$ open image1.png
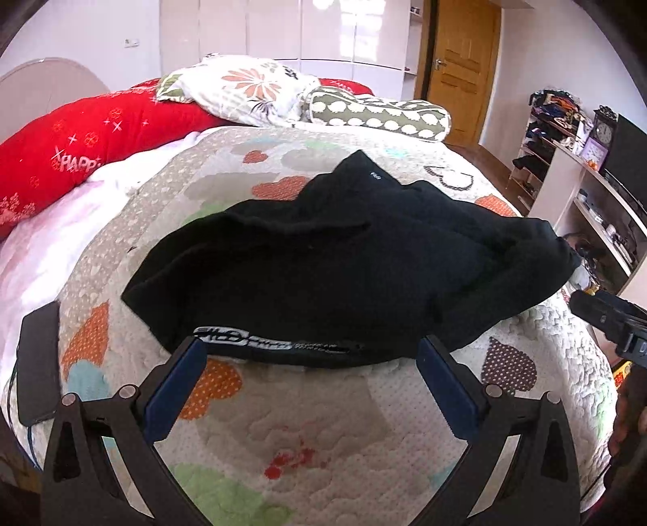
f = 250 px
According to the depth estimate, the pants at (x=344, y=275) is 21.5 centimetres from the camera.
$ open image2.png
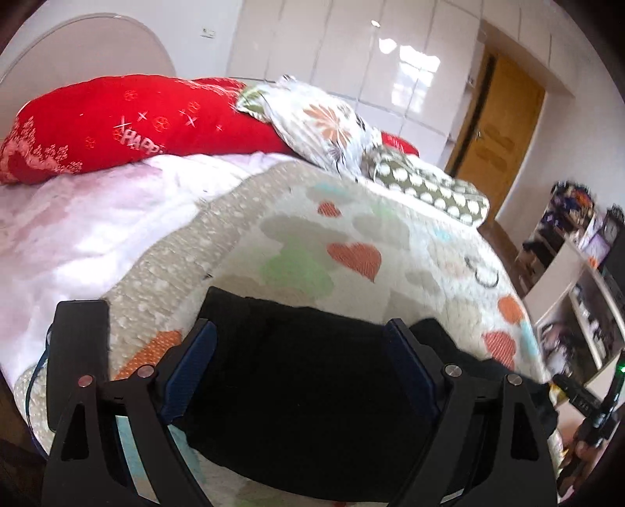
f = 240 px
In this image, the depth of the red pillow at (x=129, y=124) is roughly 40.4 centimetres.
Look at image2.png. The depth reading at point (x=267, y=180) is 51.1 centimetres.
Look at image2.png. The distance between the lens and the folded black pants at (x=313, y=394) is 17.8 centimetres.
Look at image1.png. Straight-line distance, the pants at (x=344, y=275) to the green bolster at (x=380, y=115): 56.3 centimetres.
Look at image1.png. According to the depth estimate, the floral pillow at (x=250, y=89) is 54.2 centimetres from the camera.
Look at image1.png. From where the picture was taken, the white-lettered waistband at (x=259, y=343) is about 17.3 centimetres away.
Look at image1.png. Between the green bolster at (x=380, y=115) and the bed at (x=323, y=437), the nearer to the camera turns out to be the bed.
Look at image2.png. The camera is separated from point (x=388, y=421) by 16.5 centimetres.
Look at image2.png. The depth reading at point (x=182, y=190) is 44.1 centimetres.
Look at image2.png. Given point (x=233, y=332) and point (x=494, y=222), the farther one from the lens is point (x=494, y=222).
